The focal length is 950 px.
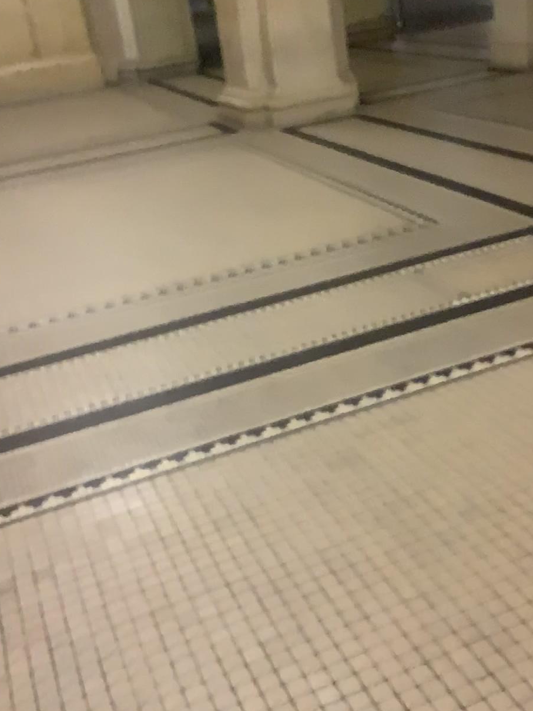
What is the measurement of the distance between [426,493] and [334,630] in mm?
531

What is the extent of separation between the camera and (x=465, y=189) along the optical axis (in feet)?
15.8

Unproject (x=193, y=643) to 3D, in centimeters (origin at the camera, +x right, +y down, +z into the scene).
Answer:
(-15, 59, 199)

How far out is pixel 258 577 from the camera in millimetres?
2167

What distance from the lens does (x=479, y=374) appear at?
292cm

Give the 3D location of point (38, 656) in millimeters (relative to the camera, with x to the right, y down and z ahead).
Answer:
(-473, 625, 2038)

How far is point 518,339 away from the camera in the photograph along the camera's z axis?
3104 mm

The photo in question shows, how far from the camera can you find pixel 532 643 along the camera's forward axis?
6.03 ft

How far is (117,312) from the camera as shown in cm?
394

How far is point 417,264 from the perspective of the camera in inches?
154

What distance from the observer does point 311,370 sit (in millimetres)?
3151

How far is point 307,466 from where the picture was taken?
259cm

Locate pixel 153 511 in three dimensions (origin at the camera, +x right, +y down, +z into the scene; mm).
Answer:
(-293, 402, 2501)

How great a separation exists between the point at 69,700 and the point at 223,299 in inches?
86.8

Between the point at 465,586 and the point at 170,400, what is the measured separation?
1348mm
